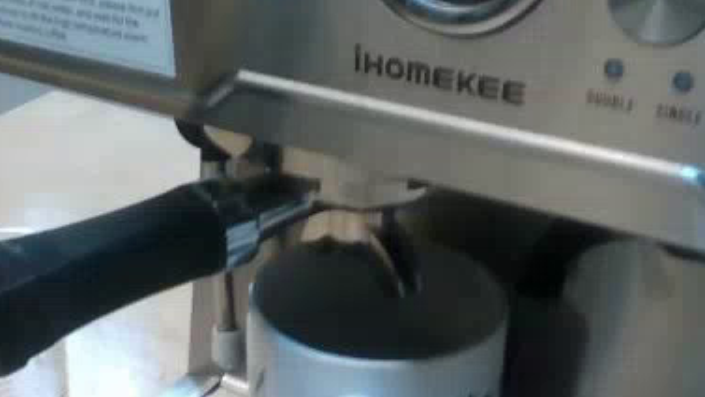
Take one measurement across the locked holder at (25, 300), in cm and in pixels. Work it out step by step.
True span: about 2.7 cm
Edges: (12, 239), (59, 339)
Span in pixels = sqrt((59 - 12)^2 + (339 - 239)^2) = 110 px
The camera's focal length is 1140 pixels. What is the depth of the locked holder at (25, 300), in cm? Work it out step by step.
Distance = focal length * true span / span in pixels = 1140 * 2.7 / 110 = 28.0 cm
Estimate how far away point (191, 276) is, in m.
0.306
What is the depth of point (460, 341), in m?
0.331
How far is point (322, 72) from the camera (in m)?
0.254
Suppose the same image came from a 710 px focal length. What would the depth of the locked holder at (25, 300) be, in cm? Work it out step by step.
Distance = focal length * true span / span in pixels = 710 * 2.7 / 110 = 17.4 cm
